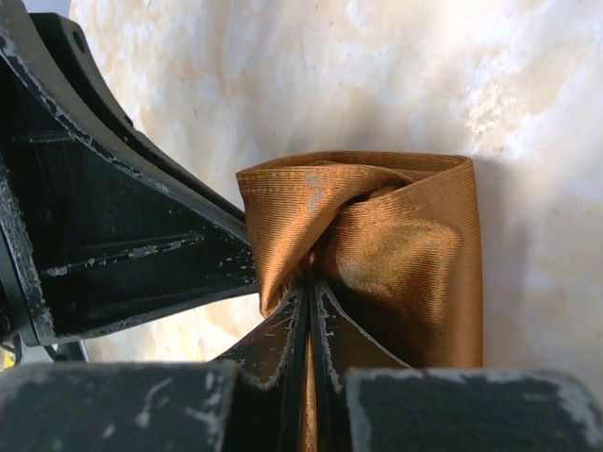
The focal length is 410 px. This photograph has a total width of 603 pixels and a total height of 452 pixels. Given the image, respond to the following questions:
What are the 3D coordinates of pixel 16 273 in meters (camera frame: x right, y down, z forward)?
(-0.082, 0.014, 0.120)

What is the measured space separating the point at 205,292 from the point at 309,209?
2.11 inches

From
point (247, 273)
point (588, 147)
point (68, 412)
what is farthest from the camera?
point (247, 273)

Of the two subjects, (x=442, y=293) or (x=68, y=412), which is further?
(x=442, y=293)

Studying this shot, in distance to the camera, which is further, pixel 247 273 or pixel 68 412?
pixel 247 273

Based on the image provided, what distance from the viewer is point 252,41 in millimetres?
178

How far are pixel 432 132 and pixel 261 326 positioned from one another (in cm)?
7.3

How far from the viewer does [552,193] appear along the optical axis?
9.5 centimetres

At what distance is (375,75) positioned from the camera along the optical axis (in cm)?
13.1

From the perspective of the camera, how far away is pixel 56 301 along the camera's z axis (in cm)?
12.8

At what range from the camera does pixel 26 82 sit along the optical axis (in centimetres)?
10.9

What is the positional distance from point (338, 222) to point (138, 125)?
0.681ft

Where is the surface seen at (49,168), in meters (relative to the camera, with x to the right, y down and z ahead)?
(-0.075, -0.017, 0.124)

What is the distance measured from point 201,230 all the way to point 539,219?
0.334 ft

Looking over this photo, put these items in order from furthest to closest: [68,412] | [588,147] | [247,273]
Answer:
1. [247,273]
2. [588,147]
3. [68,412]

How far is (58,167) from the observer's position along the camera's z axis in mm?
125

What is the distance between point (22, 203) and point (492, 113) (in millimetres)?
131

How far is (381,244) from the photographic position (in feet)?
0.376

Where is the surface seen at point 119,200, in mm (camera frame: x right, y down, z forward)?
(-57, -8, 131)

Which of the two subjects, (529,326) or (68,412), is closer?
(68,412)

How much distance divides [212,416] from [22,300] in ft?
0.390

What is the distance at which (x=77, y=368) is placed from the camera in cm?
3.4

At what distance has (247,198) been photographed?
0.435 ft
